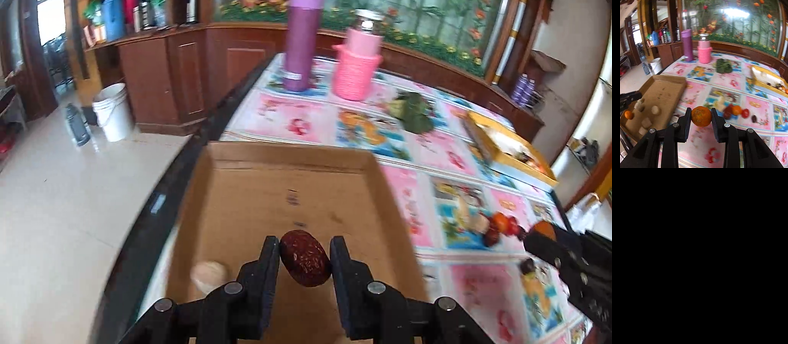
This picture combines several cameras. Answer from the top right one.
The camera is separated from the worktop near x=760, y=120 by 20.3 centimeters.
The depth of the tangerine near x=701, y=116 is 10.1 centimeters.
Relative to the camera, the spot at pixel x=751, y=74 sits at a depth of 39.2 centimeters.
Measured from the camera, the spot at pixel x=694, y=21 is 108.3 centimeters away.
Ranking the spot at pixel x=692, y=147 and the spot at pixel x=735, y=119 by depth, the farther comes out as the spot at pixel x=735, y=119.
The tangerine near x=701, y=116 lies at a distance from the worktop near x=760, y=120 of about 23.6 centimeters.
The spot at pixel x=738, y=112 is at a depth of 21.4 centimeters.
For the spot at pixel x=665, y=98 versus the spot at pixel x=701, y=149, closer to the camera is the spot at pixel x=701, y=149.
